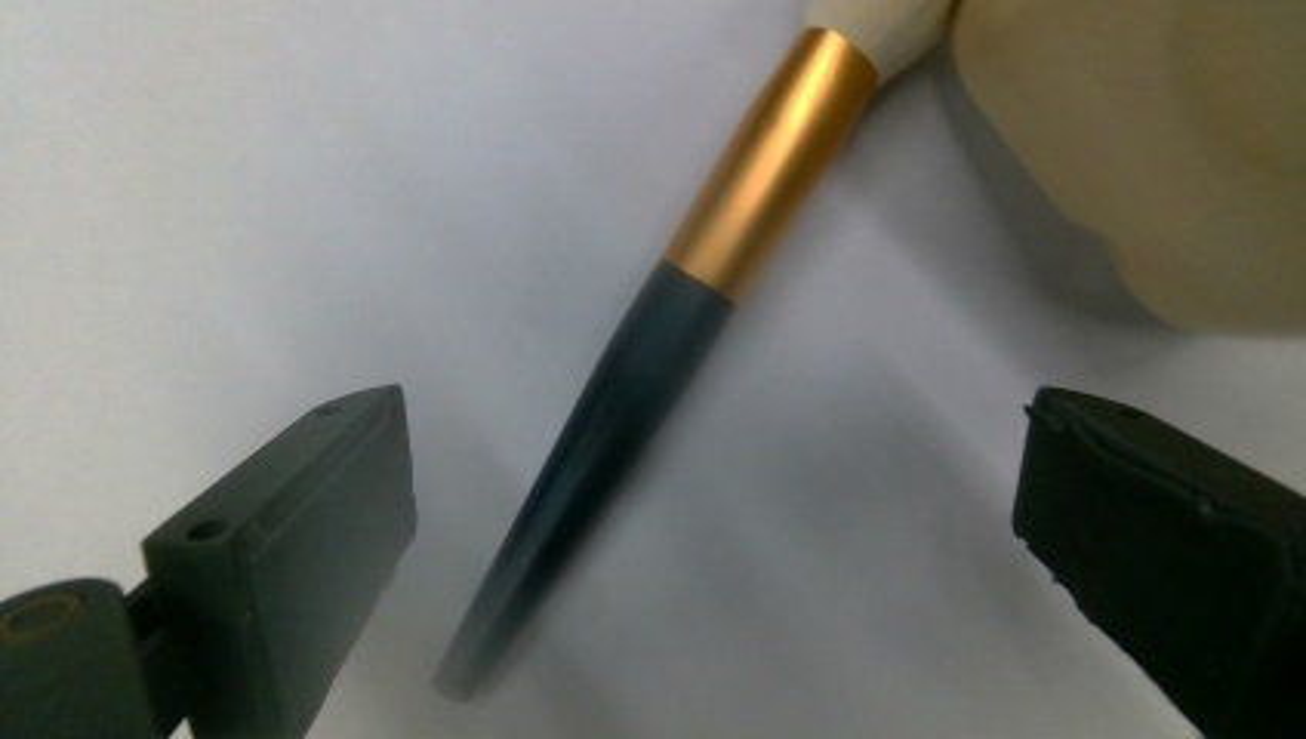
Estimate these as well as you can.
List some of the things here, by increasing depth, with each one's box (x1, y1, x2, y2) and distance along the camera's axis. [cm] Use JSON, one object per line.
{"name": "beige object", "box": [955, 0, 1306, 333], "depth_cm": 8.6}
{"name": "makeup brush", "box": [437, 0, 952, 699], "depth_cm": 10.8}

